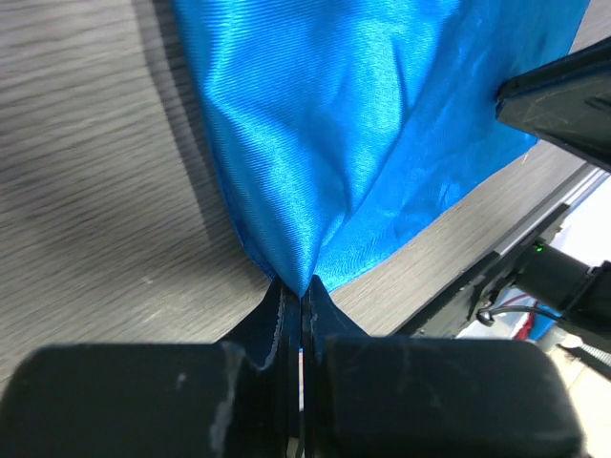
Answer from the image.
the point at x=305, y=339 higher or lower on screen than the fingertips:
lower
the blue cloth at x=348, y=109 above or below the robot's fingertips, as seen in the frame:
above
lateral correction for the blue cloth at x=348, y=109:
right
